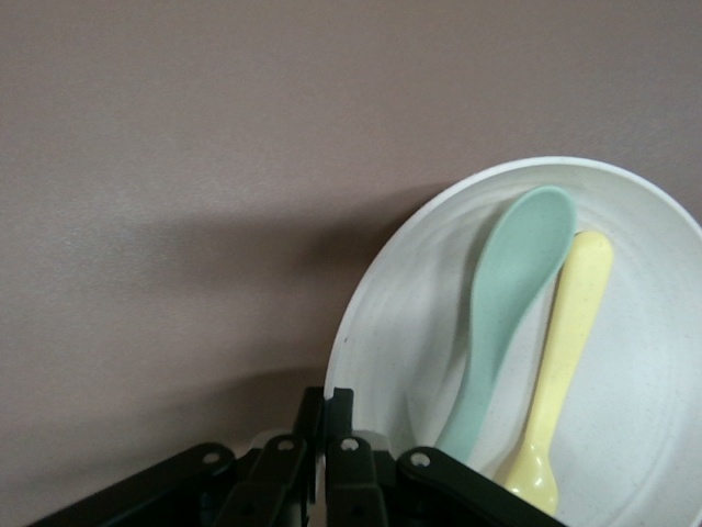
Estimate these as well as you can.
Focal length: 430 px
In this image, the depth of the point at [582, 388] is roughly 0.215 m.
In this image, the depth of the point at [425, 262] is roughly 0.184 m.
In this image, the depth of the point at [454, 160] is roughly 0.191 m.
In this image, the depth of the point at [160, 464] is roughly 0.107 m.
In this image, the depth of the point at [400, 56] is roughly 0.184 m.
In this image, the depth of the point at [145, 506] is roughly 0.092 m.
